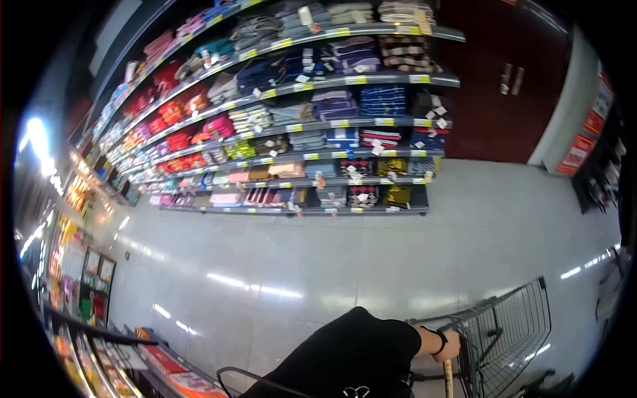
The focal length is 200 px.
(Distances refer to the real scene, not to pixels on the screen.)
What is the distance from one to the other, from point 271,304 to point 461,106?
2794 mm

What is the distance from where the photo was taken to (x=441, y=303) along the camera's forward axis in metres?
1.225

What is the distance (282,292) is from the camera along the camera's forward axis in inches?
63.07

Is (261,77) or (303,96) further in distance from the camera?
(303,96)

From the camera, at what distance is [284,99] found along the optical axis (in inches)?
40.59

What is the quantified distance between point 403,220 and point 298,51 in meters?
1.449

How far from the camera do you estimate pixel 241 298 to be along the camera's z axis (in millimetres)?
1570

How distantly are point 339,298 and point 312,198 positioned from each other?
2.861 feet

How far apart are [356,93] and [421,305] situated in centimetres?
147.7

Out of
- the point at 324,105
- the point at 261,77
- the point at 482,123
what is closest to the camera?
the point at 261,77

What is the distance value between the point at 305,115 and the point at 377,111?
1.171 ft

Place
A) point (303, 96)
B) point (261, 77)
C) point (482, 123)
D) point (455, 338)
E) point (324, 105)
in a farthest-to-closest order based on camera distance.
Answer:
point (482, 123) → point (303, 96) → point (324, 105) → point (261, 77) → point (455, 338)

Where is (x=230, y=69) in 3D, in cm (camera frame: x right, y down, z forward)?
(-52.8, -73.4, 85.7)

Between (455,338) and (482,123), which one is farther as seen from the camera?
(482,123)

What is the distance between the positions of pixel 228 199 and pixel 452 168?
1996 mm

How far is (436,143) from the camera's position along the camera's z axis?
94.9 centimetres

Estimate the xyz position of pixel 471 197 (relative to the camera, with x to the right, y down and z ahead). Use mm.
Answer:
(1000, -35, 1139)

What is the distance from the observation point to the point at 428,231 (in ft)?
4.840

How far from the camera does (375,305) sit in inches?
53.21

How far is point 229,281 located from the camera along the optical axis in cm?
169.6

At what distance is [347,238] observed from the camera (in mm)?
1716

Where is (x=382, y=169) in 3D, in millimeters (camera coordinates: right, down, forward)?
(341, -196, 1187)
